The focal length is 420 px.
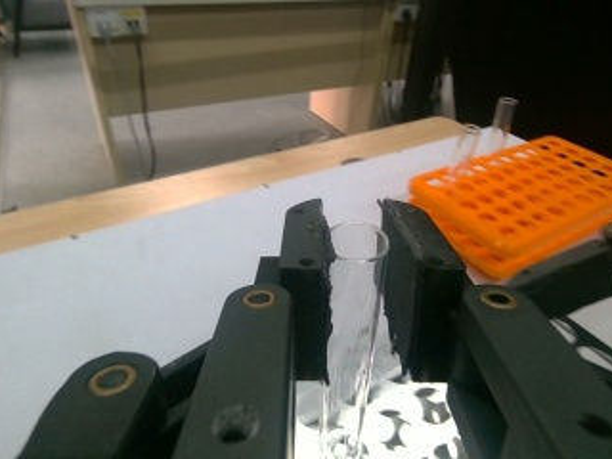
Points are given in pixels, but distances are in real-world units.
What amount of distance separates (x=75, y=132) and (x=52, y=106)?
1.482 ft

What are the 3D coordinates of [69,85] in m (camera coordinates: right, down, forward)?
(-1.531, -0.937, 2.688)

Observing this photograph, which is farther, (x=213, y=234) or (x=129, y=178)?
(x=129, y=178)

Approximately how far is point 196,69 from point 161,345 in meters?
1.37

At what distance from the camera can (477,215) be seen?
0.36 meters

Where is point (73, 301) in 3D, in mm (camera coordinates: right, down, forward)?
(-181, 56, 323)

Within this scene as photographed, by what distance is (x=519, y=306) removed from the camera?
0.07 metres

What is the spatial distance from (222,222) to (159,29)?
1201 millimetres

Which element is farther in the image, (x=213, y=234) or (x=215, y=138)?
(x=215, y=138)

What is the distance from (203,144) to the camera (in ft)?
6.77

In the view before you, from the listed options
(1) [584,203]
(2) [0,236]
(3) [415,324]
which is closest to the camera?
(3) [415,324]

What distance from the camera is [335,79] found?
1.74 metres

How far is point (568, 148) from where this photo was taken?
47.6 cm

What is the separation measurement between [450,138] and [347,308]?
569 mm

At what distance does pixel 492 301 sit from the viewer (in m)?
0.07

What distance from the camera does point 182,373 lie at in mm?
70

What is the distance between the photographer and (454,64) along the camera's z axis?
1474 millimetres
